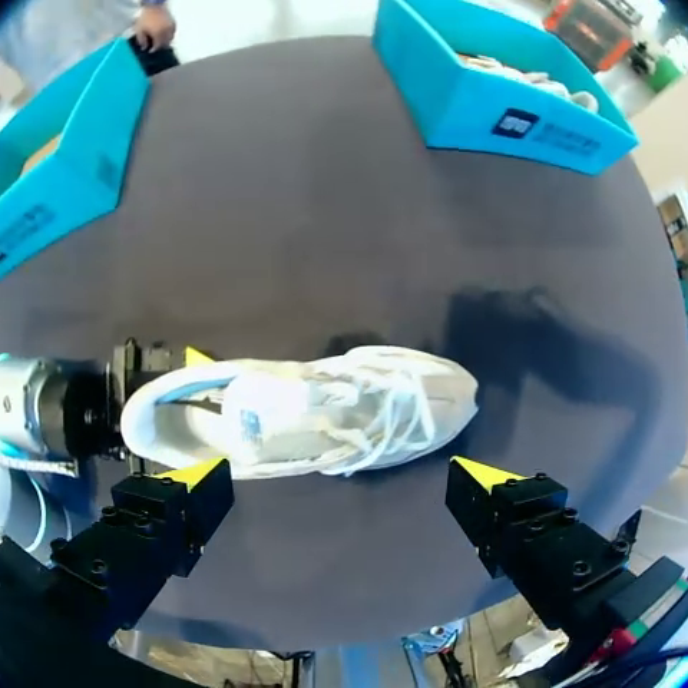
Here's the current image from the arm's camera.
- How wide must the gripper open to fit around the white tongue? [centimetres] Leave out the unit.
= 8.7
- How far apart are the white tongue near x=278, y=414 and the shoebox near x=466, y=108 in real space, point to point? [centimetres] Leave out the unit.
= 35.6
